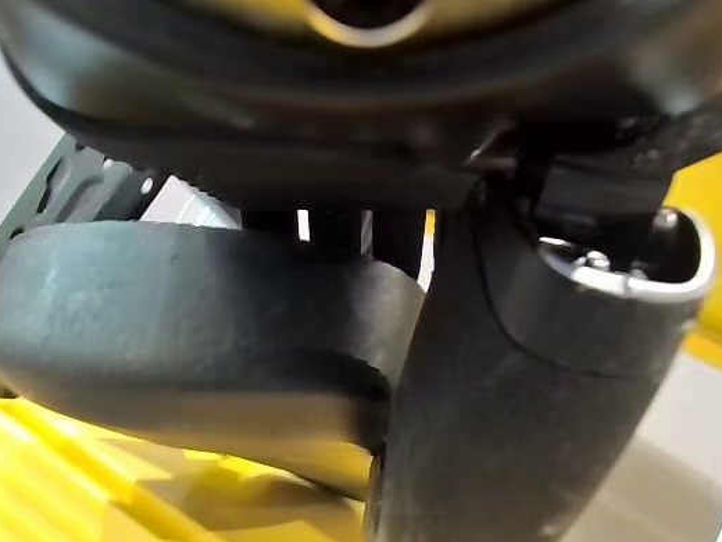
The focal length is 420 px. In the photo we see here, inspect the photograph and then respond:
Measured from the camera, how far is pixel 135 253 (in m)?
0.085

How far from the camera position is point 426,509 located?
0.088m

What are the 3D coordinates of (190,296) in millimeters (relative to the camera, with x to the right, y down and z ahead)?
(-33, 5, 81)

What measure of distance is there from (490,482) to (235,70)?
0.267 feet

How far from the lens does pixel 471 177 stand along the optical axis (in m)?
0.065

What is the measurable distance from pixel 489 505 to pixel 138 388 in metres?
0.072

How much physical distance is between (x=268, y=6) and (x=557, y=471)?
0.278 ft

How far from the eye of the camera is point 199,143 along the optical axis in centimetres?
6.2

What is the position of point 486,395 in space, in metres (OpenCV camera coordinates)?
(0.022, 0.022, 0.072)

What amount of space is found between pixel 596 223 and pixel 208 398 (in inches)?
2.92

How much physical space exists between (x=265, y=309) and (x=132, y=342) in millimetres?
25

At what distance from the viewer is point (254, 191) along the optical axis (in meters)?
0.074

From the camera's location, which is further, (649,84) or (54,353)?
(54,353)

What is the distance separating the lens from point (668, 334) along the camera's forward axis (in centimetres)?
6.1

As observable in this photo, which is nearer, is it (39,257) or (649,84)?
(649,84)

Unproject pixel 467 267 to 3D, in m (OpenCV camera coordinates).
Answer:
(0.018, 0.000, 0.069)

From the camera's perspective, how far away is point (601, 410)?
67 mm

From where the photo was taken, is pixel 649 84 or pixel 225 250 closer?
pixel 649 84

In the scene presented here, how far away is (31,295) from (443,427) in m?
0.084

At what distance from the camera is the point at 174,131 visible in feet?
0.198

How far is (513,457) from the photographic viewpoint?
7.5cm
